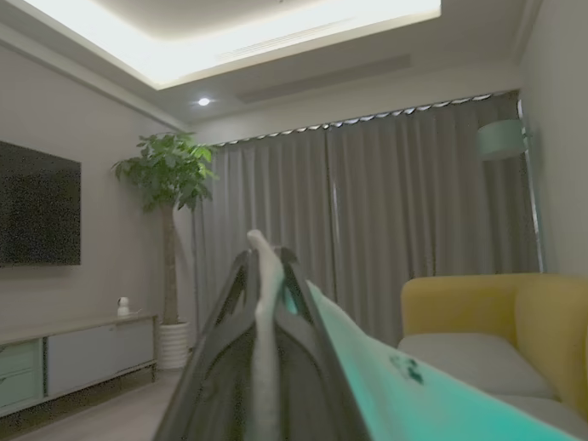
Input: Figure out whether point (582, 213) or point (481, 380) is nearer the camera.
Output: point (481, 380)
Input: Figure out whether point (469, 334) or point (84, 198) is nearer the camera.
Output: point (469, 334)
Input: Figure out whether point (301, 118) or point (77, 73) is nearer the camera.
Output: point (77, 73)
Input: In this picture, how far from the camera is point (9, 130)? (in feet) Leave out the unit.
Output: 7.8
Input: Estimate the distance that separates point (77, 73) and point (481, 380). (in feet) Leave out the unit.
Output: 9.9
